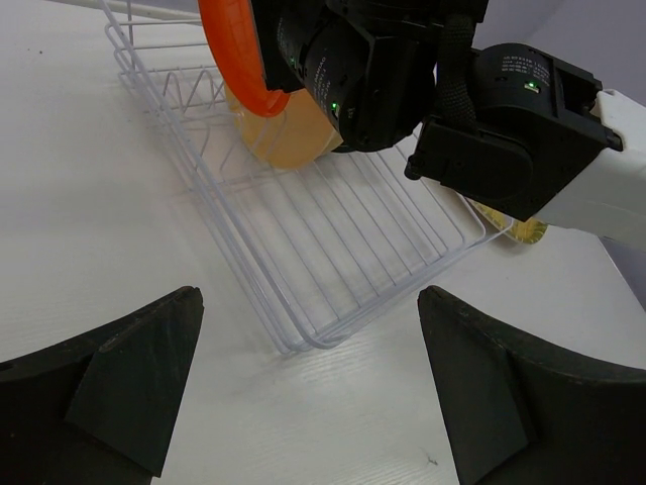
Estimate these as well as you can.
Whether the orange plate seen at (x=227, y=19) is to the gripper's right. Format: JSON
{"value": false}
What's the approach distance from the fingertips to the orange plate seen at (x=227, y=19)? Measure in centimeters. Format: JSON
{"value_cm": 33.6}
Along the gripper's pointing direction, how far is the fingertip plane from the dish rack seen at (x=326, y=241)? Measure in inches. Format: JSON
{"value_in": 8.8}
